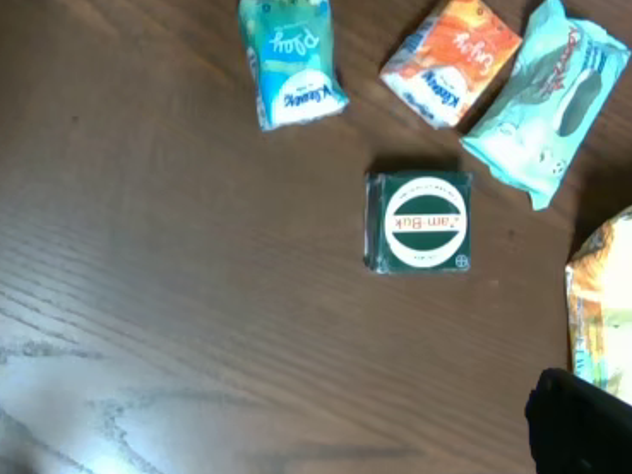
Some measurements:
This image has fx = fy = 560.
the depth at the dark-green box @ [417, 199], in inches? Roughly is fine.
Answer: About 13 in.
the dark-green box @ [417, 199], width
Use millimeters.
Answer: About 65 mm.
